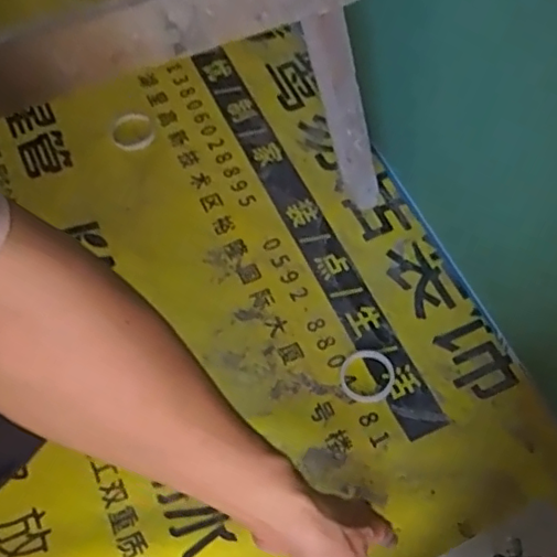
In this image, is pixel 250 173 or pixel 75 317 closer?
pixel 75 317

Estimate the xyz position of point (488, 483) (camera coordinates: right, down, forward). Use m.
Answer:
(0.208, 0.203, 0.595)

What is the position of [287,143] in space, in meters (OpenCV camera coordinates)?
(0.015, -0.166, 0.848)

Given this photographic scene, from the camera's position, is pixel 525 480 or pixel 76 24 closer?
pixel 76 24

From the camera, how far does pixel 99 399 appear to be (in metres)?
0.34

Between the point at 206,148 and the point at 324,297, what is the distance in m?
0.26

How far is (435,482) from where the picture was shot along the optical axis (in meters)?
0.60

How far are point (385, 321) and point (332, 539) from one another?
0.33 metres

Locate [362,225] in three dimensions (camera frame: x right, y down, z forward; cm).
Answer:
(10.2, -6.2, 77.3)

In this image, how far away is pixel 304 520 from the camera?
1.347 feet

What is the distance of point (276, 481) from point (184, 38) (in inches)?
14.76

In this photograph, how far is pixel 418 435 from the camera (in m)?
0.63

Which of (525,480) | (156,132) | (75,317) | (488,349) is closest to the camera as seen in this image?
(75,317)

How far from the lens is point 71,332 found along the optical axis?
0.33 meters

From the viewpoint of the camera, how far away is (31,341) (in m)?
0.33

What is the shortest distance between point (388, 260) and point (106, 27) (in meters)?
0.37

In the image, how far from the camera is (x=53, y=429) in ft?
1.16

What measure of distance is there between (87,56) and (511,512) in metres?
0.54

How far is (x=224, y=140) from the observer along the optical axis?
85.7 cm

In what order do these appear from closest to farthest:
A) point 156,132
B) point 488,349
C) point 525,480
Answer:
point 525,480
point 488,349
point 156,132

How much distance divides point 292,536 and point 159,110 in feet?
2.07

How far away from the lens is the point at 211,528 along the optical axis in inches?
23.66
